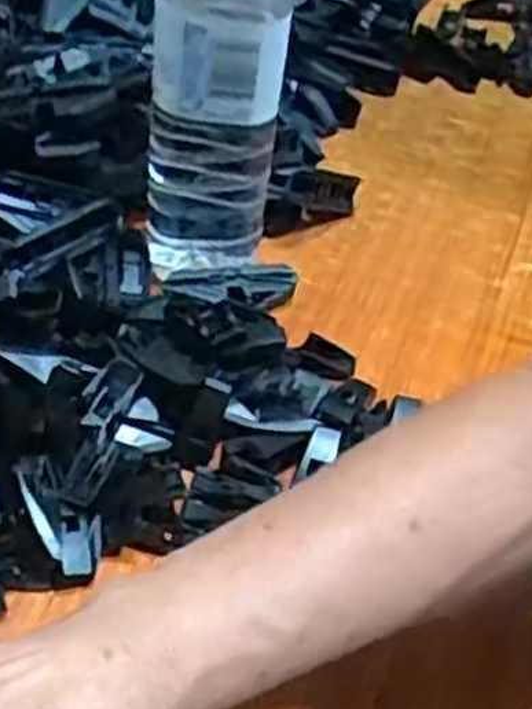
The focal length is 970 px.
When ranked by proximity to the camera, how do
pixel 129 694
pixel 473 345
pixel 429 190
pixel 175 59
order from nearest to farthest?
pixel 129 694 < pixel 175 59 < pixel 473 345 < pixel 429 190

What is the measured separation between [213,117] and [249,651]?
0.947 feet

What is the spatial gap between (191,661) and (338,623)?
0.048 meters

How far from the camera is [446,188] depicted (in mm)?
666

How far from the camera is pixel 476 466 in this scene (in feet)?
1.028

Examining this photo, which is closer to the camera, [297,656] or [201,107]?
[297,656]

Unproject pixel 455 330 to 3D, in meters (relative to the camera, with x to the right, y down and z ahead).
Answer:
(0.104, -0.012, 0.548)

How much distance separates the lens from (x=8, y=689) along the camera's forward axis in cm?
26.0

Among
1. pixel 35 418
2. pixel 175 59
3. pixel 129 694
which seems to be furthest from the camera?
pixel 175 59

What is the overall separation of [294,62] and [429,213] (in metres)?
0.144

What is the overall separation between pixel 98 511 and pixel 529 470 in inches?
7.36

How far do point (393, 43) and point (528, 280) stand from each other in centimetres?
26.3

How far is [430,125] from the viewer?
0.725 meters

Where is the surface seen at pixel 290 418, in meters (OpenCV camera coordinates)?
(0.012, 0.031, 0.464)

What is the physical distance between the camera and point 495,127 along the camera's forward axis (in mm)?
740

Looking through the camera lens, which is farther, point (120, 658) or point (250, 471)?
point (250, 471)

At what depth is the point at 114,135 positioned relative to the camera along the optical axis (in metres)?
0.559

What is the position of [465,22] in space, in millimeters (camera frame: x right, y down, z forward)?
(158, -260, 833)

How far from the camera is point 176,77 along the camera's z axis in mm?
471

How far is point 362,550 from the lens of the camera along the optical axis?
297 mm

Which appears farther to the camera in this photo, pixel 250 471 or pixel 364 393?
pixel 364 393

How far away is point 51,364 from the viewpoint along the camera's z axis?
427mm

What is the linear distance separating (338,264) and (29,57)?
20.9 centimetres
